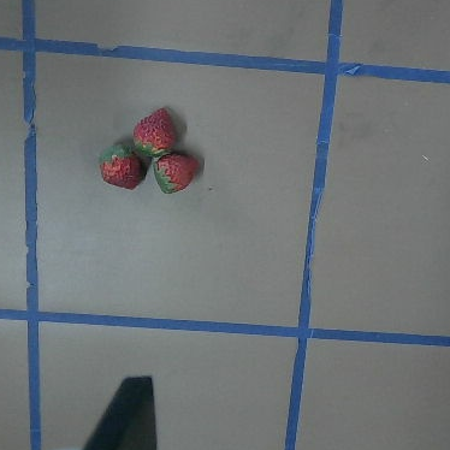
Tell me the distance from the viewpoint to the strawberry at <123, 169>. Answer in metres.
0.445
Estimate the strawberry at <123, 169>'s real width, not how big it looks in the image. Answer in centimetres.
3.2
